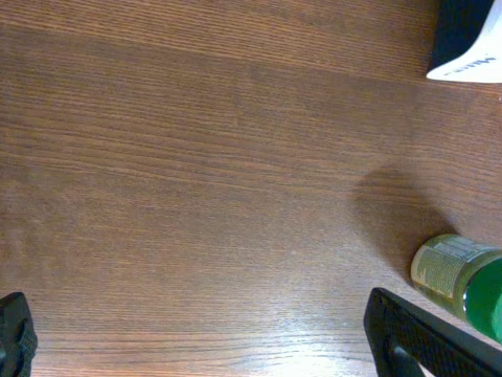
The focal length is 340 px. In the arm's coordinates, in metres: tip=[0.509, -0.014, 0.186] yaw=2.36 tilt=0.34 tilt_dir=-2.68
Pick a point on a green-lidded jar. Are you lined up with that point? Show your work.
Green-lidded jar: pixel (470, 276)
Where the gripper would land: (173, 198)
Offset right in the picture: about 0.227 m
Offset up in the picture: about -0.052 m
Picture right, in the arm's axes = (cos(yaw), sin(yaw)) = (cos(2.36), sin(2.36)) = (-0.710, 0.704)
Picture up, in the arm's axes = (-sin(yaw), cos(yaw)) = (-0.704, -0.710)
Move = offset right * picture right + offset up * picture up = 0.227 * (-0.710, 0.704) + (-0.052) * (-0.704, -0.710) = (-0.125, 0.197) m
Goal = tip + move = (0.509, -0.014) + (-0.125, 0.197) = (0.384, 0.183) m
Distance to move = sqrt((-0.125)^2 + 0.197^2) = 0.233 m
Lined up (within 0.02 m)? 0.233 >= 0.02, so no
